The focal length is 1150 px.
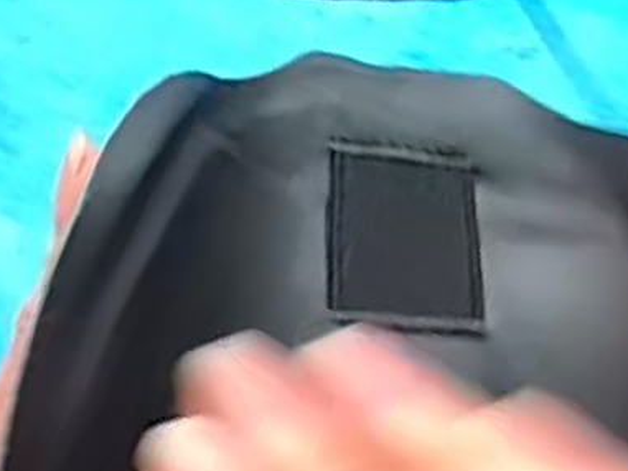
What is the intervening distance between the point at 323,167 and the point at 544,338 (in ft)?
0.154

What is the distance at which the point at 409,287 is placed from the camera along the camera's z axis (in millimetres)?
192

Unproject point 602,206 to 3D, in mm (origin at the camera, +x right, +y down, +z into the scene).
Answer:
(49, -5, 196)

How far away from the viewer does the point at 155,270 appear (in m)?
0.157

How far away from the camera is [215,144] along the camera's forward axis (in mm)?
173

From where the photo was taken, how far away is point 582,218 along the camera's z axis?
0.196 meters

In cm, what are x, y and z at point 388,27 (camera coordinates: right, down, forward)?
(2.4, -6.8, 37.1)

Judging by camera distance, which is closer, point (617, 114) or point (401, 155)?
point (401, 155)

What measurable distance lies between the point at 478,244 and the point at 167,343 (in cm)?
6.4

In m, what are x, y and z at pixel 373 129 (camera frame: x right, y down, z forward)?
(0.011, -0.019, 0.205)

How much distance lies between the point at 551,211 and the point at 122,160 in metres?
0.082

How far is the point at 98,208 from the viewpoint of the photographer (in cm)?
14.5

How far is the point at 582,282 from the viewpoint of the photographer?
191 millimetres

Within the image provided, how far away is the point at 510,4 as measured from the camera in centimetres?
38.2

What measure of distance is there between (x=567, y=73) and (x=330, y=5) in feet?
0.263

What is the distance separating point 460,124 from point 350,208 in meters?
0.028

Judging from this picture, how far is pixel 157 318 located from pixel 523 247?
0.070 metres

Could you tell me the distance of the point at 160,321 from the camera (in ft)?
0.512

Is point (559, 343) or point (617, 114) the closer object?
point (559, 343)

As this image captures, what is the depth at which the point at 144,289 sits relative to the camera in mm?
154

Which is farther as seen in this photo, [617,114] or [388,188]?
[617,114]
